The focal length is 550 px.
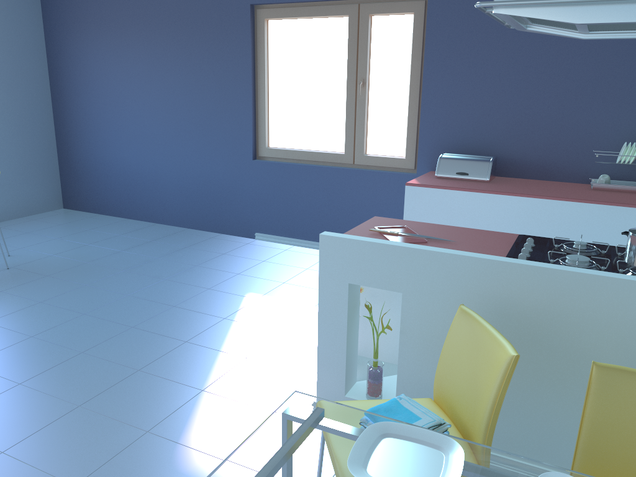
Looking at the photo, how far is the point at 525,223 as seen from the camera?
3318 mm

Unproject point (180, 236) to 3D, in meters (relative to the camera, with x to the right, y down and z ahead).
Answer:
(-1.25, -0.01, 5.02)

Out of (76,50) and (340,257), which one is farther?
(76,50)

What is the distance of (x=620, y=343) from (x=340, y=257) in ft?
3.21

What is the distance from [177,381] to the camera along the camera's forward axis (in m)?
2.60

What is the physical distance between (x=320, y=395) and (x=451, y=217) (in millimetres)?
1667

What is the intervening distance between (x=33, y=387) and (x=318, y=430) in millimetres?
1827

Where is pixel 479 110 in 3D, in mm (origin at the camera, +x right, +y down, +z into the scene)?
(1133, -894, 3856)

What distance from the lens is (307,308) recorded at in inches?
137

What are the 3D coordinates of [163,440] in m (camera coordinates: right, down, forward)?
(-0.61, 0.79, 2.16)

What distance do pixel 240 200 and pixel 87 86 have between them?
203cm

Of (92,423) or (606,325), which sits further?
(92,423)

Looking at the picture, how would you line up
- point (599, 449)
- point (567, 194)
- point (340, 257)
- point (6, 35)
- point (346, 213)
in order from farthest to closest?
point (6, 35)
point (346, 213)
point (567, 194)
point (340, 257)
point (599, 449)

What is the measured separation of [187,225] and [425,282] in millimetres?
3725

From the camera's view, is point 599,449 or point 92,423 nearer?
point 599,449

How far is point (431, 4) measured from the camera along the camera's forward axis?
3836 mm

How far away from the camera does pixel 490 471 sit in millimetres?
1141

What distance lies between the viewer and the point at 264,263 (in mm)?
4315

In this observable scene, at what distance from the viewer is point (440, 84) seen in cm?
394

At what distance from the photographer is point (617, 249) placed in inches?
84.6

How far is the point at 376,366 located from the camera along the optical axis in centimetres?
220

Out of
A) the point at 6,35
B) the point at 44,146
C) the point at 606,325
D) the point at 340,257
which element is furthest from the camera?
the point at 44,146

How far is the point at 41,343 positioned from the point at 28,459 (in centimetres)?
102
